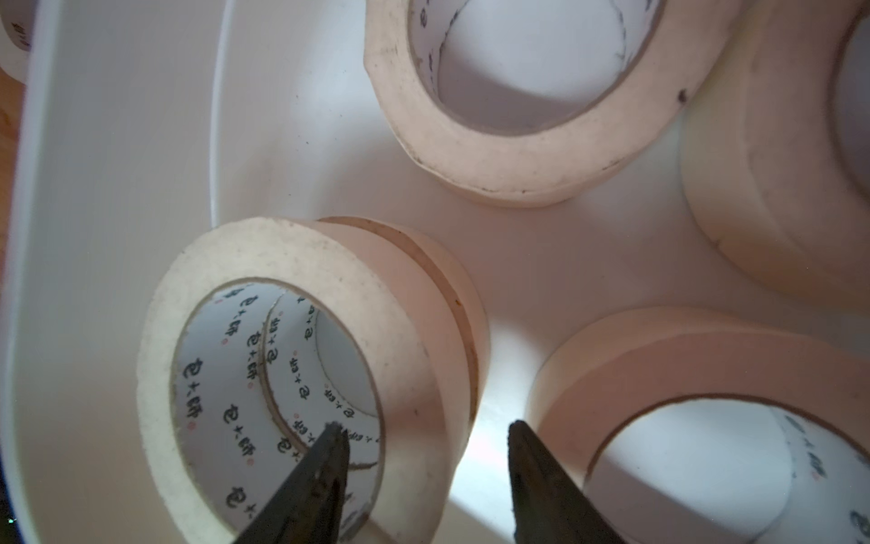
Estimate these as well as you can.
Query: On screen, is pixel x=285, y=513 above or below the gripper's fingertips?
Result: below
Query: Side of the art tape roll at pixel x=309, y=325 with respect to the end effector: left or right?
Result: left
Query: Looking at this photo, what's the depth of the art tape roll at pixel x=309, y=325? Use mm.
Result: 159 millimeters
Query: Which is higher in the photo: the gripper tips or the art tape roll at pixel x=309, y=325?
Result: the art tape roll at pixel x=309, y=325
